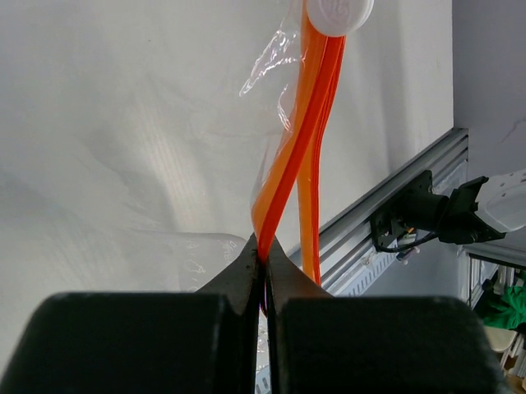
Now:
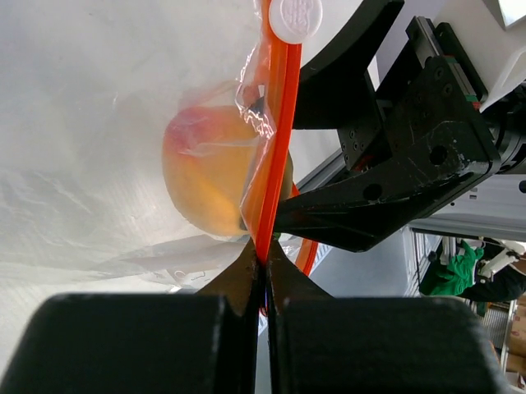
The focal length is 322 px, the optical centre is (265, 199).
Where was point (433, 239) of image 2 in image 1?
[489, 267]
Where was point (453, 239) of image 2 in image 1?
[511, 269]
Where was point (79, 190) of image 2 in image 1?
[147, 194]
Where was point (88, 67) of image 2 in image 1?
[168, 70]
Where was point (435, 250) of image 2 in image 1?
[490, 279]
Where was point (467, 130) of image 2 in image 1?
moved
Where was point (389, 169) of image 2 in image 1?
moved
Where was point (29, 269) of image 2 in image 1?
[95, 271]
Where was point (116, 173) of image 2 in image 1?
[184, 179]
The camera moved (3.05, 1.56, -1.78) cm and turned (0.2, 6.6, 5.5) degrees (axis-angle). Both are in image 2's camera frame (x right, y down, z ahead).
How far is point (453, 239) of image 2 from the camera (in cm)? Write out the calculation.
Match in image 1: (511, 269)
Lens distortion: small
Without the rotation = (511, 269) rotated by (-0.2, -6.6, -5.5) degrees = (462, 244)
Disparity in x = 462 - 453 = 9 px, too small to triangulate
Estimated depth: about 131.8 cm
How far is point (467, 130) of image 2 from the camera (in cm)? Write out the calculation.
Match in image 1: it moved, so can't triangulate
Estimated depth: about 12.8 cm
